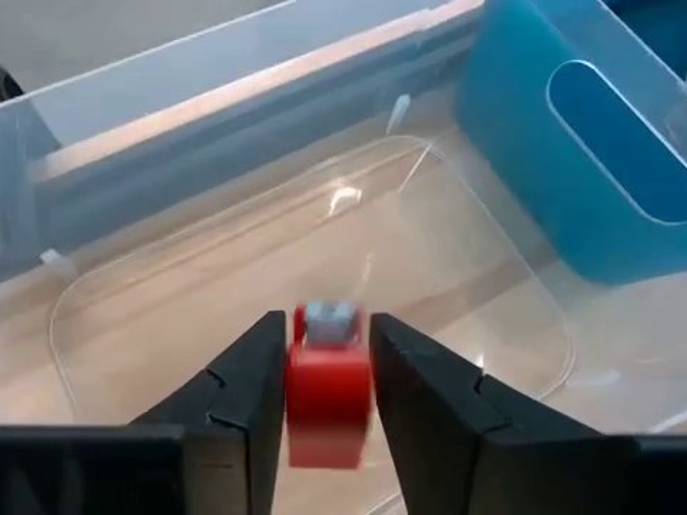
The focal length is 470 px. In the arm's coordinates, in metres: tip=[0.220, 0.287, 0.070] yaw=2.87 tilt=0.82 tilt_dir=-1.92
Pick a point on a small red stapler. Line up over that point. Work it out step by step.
Small red stapler: pixel (327, 389)
Going straight down, the gripper lands at: (331, 343)
Error right in the image ≈ -0.004 m
Error up in the image ≈ -0.013 m
Image right, in the arm's axes = (cos(yaw), sin(yaw)) = (cos(2.87), sin(2.87)) = (-0.963, 0.268)
Image up, in the arm's axes = (-sin(yaw), cos(yaw)) = (-0.268, -0.963)
Move = error right · image right + error up · image up = -0.004 · (-0.963, 0.268) + (-0.013) · (-0.268, -0.963) = (0.007, 0.011) m
New position = tip + move = (0.220, 0.287) + (0.007, 0.011) = (0.227, 0.298) m
Distance to move = √(0.007² + 0.011²) = 0.013 m
Lined up before the move (within 0.02 m)? 0.013 < 0.02, so yes
